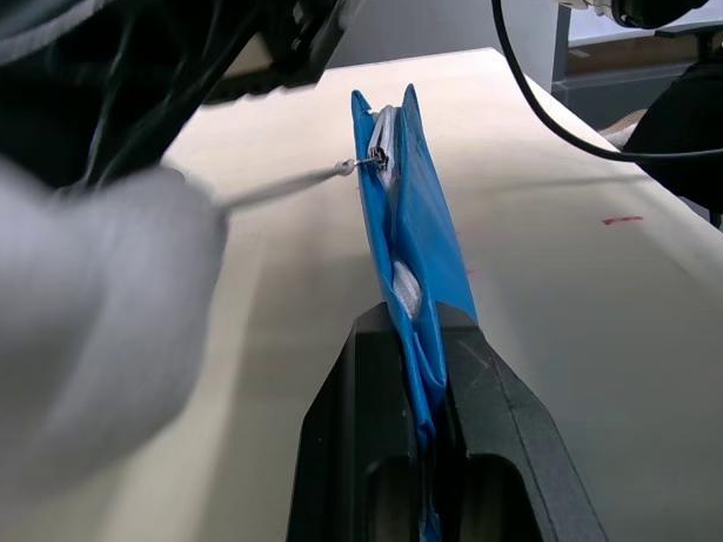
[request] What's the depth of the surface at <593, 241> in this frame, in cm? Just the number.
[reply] 22.5
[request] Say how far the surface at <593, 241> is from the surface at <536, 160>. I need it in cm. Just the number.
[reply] 10.0
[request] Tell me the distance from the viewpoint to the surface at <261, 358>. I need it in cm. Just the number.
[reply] 18.8
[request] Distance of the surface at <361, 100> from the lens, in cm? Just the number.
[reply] 13.9
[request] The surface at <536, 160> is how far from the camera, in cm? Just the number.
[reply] 30.5
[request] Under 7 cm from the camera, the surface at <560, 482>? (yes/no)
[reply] Yes
